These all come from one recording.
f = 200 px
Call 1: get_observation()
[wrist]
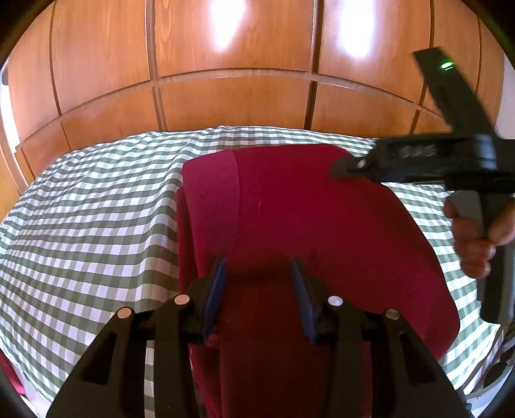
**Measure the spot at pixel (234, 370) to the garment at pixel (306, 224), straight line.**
11.0 cm.

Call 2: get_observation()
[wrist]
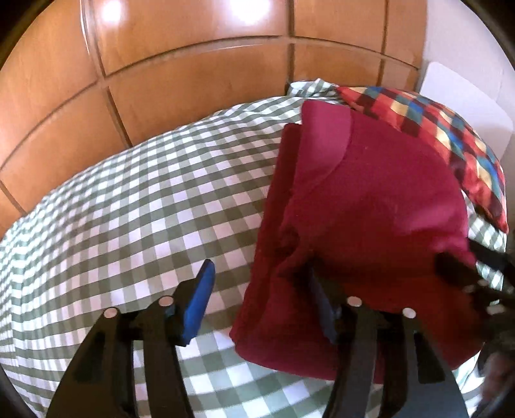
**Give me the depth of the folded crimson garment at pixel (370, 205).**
11.2 cm.

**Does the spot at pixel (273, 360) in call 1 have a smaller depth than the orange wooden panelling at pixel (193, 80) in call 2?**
Yes.

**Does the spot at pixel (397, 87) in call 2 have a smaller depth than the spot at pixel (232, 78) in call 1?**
No.

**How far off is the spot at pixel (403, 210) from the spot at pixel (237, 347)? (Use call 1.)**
18.4 cm.

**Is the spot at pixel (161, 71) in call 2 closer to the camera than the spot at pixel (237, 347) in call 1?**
No.

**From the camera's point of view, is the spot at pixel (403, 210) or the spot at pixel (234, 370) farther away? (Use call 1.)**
The spot at pixel (403, 210).

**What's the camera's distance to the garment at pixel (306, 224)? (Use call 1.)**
14.6 cm.

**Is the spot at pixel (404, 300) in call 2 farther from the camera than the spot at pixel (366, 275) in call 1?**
No.

